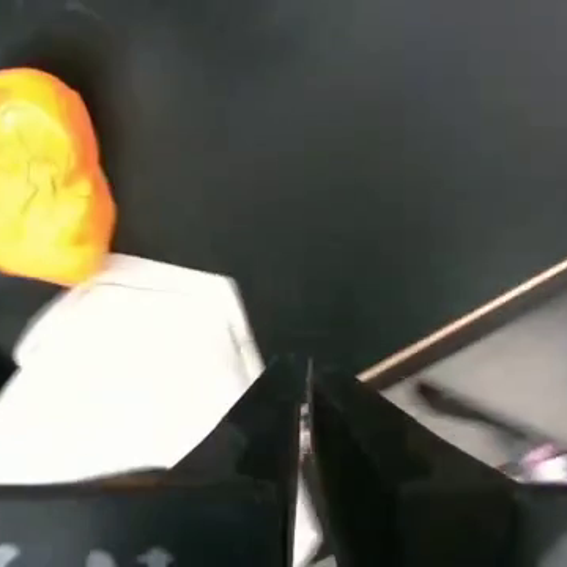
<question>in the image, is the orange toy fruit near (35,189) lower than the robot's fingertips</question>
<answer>no</answer>
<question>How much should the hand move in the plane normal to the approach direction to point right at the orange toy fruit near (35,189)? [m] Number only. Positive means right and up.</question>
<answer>-0.091, 0.026</answer>
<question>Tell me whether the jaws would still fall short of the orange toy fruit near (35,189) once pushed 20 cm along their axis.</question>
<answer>no</answer>
